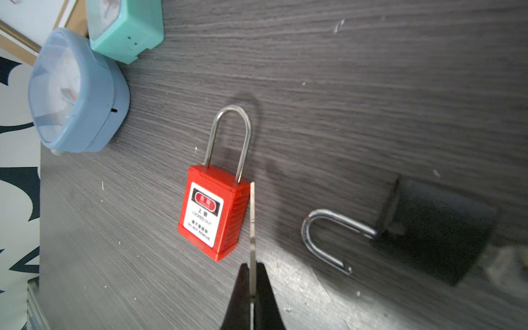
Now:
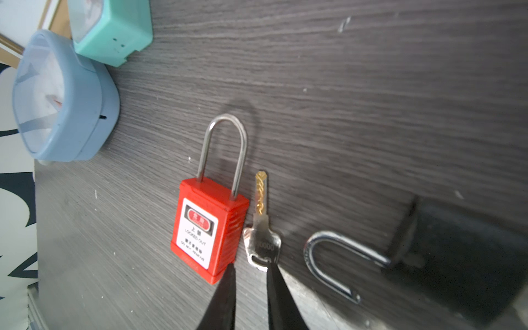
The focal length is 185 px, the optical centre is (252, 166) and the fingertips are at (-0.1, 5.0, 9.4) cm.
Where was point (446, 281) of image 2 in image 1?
[424, 245]
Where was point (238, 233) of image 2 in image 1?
[241, 214]
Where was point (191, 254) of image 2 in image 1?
[197, 234]
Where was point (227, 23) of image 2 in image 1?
[234, 24]
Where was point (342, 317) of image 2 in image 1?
[335, 289]
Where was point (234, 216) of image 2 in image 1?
[239, 198]
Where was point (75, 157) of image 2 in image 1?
[86, 149]
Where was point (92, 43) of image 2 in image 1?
[107, 40]
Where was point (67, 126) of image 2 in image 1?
[81, 117]
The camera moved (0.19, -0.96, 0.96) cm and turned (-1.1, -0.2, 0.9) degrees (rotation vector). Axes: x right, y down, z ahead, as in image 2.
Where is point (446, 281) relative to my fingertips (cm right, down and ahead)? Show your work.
Same point in image 1: (424, 245)
Lens distortion: small
Corrected for the turn = (424, 245) rotated by (1.1, 0.2, -0.9) degrees = (425, 238)
Disparity in y = 238 - 281 = -43 px
Pixels from centre = 238 - 166 = 72 px
Depth = (focal length * move down - pixels from centre * move ahead) / disparity = (185 * (-0.96) - 72 * 0.96) / (-43) = (-177.6 - 69.12) / (-43) = -246.72 / (-43) = 5.7 cm
Right of the camera ≈ 6.0 cm
Down from the camera ≈ 3.3 cm
From the fingertips = (right, down, depth) - fingertips = (6.0, 3.3, 5.7) - (-0.1, 5.0, 9.4) = (6.1, -1.7, -3.7) cm
Between the fingers? no
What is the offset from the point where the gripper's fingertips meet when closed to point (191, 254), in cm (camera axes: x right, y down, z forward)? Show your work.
Same point in image 1: (197, 234)
Lens distortion: small
Corrected for the turn = (197, 234) rotated by (1.1, 0.2, -0.9) degrees = (199, 231)
Disparity in y = 231 - 254 = -23 px
Pixels from centre = 231 - 166 = 65 px
Depth = (focal length * move down - pixels from centre * move ahead) / disparity = (185 * (-0.96) - 65 * 0.96) / (-23) = (-177.6 - 62.4) / (-23) = -240 / (-23) = 10.4 cm
Right of the camera ≈ -3.4 cm
Down from the camera ≈ 4.6 cm
From the fingertips = (right, down, depth) - fingertips = (-3.4, 4.6, 10.4) - (-0.1, 5.0, 9.4) = (-3.3, -0.4, 1.0) cm
Between the fingers? maybe
